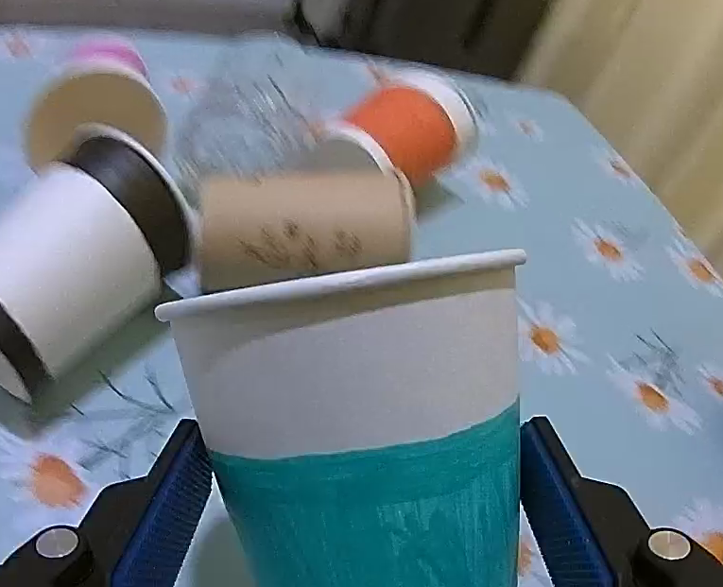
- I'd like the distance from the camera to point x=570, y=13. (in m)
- 1.130 m.
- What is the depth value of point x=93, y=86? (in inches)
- 9.6 in.
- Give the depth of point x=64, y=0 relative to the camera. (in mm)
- 1279 mm.
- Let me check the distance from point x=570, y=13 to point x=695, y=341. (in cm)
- 103.5 cm.
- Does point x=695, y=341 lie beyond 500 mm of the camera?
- Nope.
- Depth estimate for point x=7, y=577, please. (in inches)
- 2.5 in.
